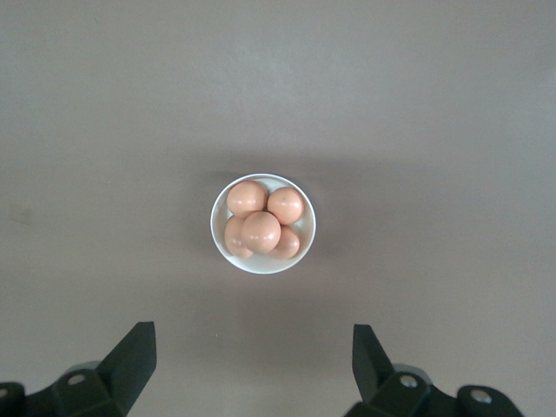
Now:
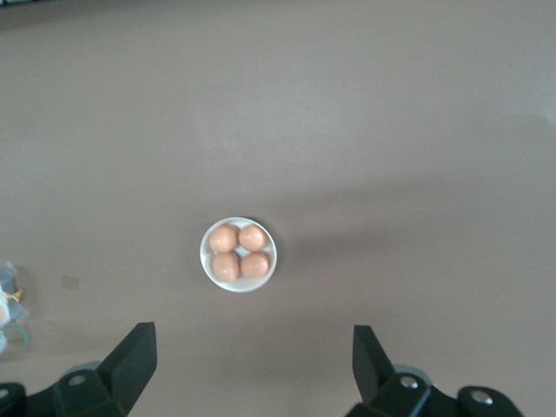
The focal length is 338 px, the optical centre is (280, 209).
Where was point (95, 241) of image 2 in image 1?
[64, 167]
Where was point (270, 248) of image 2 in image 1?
[305, 223]
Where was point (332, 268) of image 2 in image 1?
[374, 262]
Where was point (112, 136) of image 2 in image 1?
[110, 21]
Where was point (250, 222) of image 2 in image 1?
[287, 184]
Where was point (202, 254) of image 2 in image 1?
[214, 214]
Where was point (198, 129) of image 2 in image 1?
[238, 39]
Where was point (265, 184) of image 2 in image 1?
[314, 136]
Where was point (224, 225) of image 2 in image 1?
[251, 182]
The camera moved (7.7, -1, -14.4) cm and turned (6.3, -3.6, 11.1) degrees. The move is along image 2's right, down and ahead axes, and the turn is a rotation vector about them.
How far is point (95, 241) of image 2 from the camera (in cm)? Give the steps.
Match in image 1: (64, 167)
Lens distortion: small
With the camera's turn undone = (64, 167) rotated by (-6.3, 3.6, -11.1) degrees = (93, 244)
Shift in y = 244 - 241 = 3 px, too small to triangulate
Estimated depth: about 57.6 cm
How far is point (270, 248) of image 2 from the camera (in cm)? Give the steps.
Match in image 1: (305, 223)
Lens distortion: small
With the camera's turn undone = (305, 223) rotated by (-6.3, 3.6, -11.1) degrees = (333, 253)
Shift in x = 333 - 270 = 63 px
Pixels from centre = 333 - 280 = 53 px
Depth = (focal length * move right - pixels from centre * move ahead) / shift = (338 * 7.7 - 53 * (-14.4)) / 63 = (2602.6 - (-763.2)) / 63 = 3365.8 / 63 = 53.4 cm
